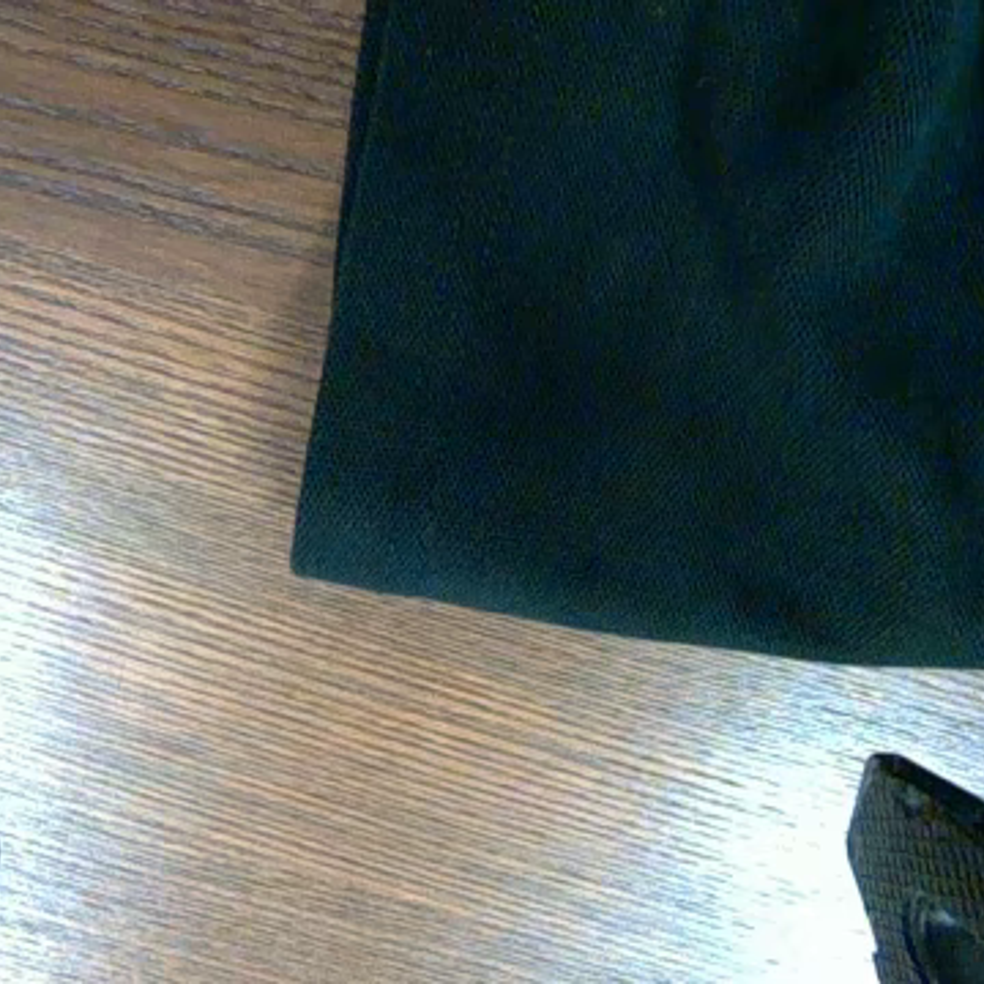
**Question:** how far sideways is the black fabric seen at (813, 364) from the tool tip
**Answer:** 5.6 cm right

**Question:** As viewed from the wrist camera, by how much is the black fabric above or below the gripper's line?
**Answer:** 3.3 cm up

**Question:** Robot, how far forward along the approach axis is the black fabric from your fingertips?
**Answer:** about 5.2 cm

